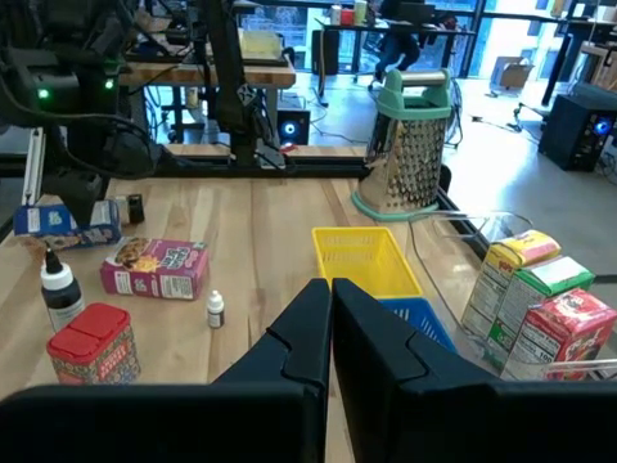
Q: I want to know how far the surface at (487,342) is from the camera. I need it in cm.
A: ~46.4 centimetres.
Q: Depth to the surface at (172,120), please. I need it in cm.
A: ~309.5 centimetres.
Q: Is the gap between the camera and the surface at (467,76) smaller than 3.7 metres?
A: Nope.
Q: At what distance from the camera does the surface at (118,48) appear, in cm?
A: ~46.7 centimetres.
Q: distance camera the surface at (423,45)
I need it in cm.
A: ~381.1 centimetres.
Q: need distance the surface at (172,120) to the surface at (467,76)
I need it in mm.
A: ~3393 millimetres.
